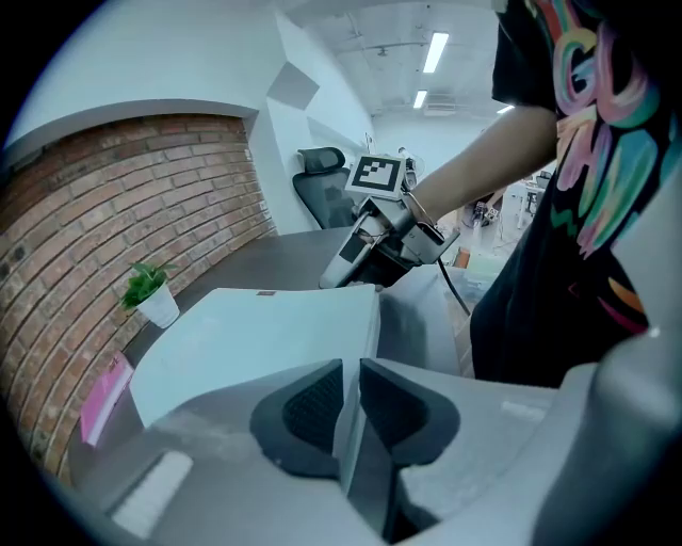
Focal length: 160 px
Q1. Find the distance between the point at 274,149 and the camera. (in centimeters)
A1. 65 cm

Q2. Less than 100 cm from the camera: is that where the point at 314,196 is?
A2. yes

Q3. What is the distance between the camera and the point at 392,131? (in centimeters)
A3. 301 cm

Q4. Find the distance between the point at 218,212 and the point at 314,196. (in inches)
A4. 19 in

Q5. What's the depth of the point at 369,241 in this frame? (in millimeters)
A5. 181 mm

